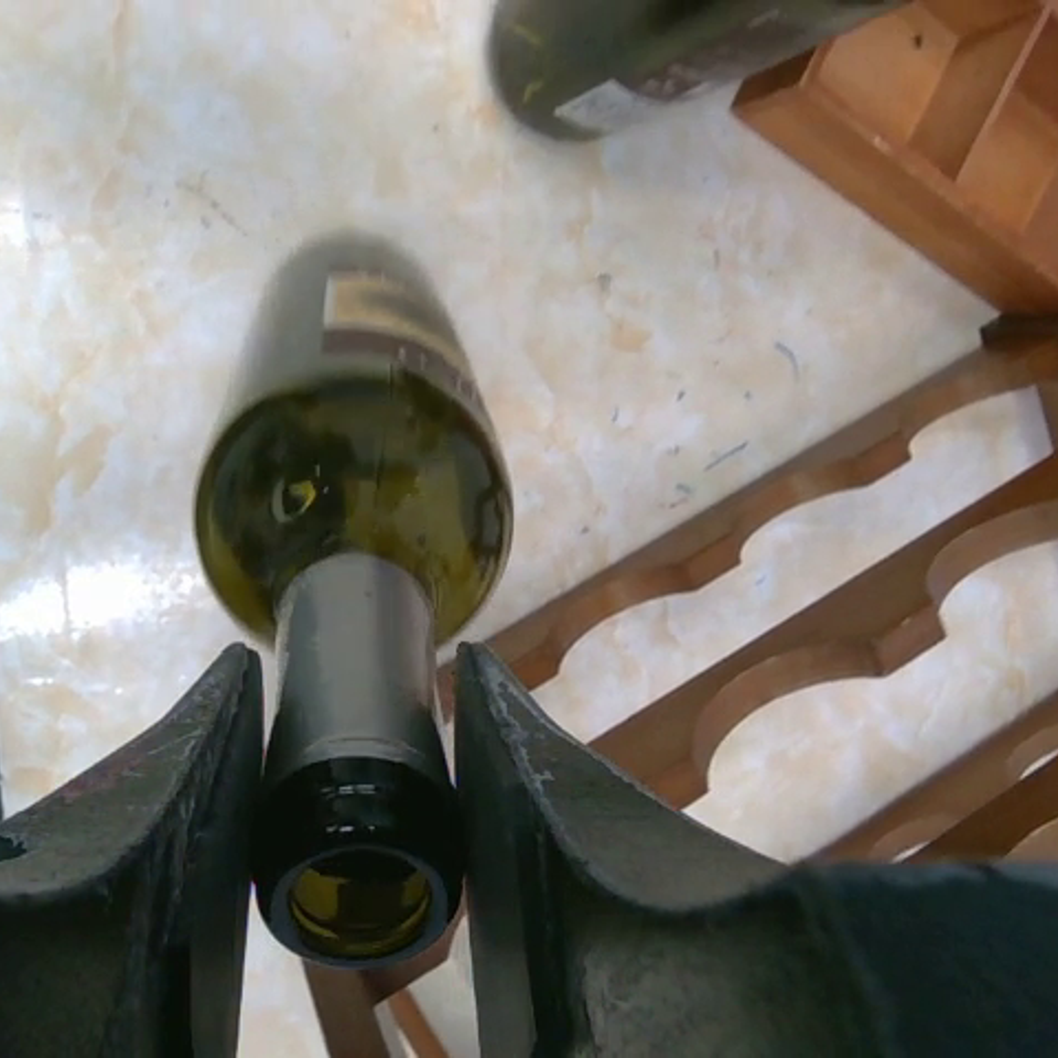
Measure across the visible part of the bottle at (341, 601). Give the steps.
True size ≈ 5.6 cm
Endpoints: (239, 619), (498, 576)
Size in pixels = √((498 − 239)² + (619 − 576)²) = 263 px
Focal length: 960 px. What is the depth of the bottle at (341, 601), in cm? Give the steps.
Depth = focal length × true size / size in pixels = 960 × 5.6 / 263 = 20.4 cm
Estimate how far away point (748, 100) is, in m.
0.406
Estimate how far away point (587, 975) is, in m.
0.062
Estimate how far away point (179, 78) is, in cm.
35.7
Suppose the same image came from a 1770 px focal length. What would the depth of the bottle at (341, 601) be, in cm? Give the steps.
Depth = focal length × true size / size in pixels = 1770 × 5.6 / 263 = 37.7 cm
